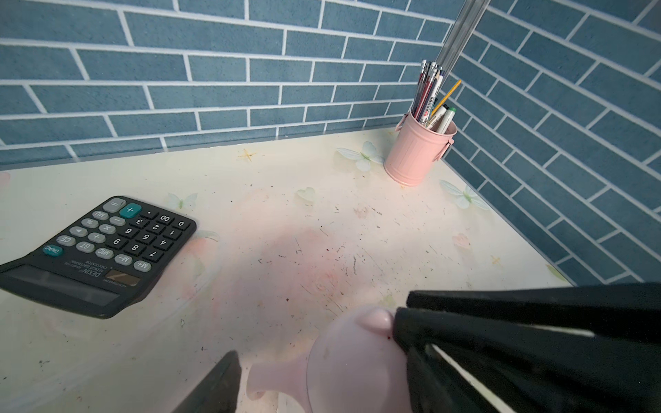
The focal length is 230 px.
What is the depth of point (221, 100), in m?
0.410
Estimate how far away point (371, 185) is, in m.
0.461
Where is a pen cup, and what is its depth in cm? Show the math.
Pixel: (421, 147)
Endpoints: (409, 185), (426, 128)
Size in pixels = sqrt((426 - 409)^2 + (185 - 128)^2) = 59 px
Actual size ≈ 11.3 cm
Depth = focal length * actual size / size in pixels = 230 * 11.3 / 59 = 44.1 cm
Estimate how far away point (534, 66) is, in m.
0.451
